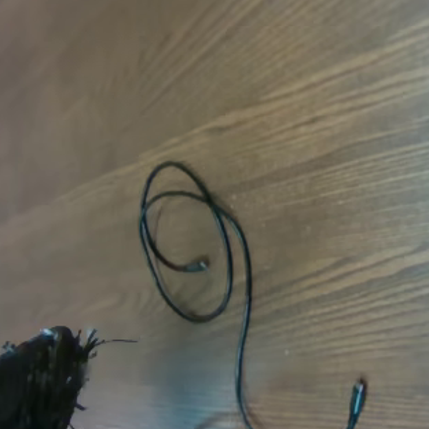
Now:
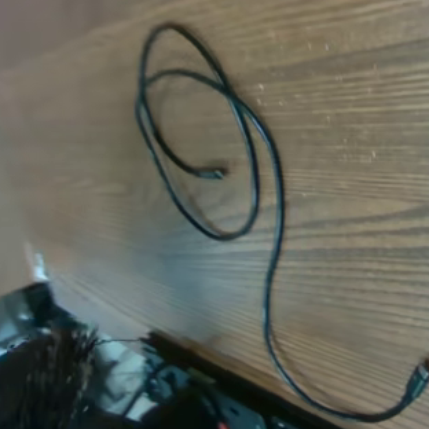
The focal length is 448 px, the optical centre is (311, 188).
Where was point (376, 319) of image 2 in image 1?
[323, 356]
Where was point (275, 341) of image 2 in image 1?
[247, 407]
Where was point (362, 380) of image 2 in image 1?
[318, 418]
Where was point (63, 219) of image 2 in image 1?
hidden
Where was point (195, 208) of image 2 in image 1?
[180, 301]
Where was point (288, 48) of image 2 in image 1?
[251, 169]
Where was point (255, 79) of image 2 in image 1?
[229, 192]
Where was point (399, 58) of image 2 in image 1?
[318, 166]
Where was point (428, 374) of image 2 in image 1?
[362, 388]
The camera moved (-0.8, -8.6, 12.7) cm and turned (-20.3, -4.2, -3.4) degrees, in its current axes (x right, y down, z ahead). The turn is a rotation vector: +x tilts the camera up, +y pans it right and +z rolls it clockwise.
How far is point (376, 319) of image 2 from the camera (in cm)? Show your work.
Match in image 1: (323, 356)
Lens distortion: small
Corrected for the turn = (323, 356) rotated by (20.3, 4.2, 3.4) degrees = (350, 192)
Parallax in y = 192 − 319 = -127 px
Pixels from centre = 192 − 188 = 4 px
Depth = (focal length × move down − pixels from centre × move ahead) ÷ parallax = (448 × (-8.6) − 4 × 12.7) ÷ (-127) = (-3852.8 − 50.8) ÷ (-127) = -3903.6 ÷ (-127) = 30.7 cm
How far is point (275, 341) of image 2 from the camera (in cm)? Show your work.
Match in image 1: (247, 407)
Lens distortion: small
Corrected for the turn = (247, 407) rotated by (20.3, 4.2, 3.4) degrees = (278, 230)
Parallax in y = 230 − 341 = -111 px
Pixels from centre = 230 − 188 = 42 px
Depth = (focal length × move down − pixels from centre × move ahead) ÷ parallax = (448 × (-8.6) − 42 × 12.7) ÷ (-111) = (-3852.8 − 533.4) ÷ (-111) = -4386.2 ÷ (-111) = 39.5 cm
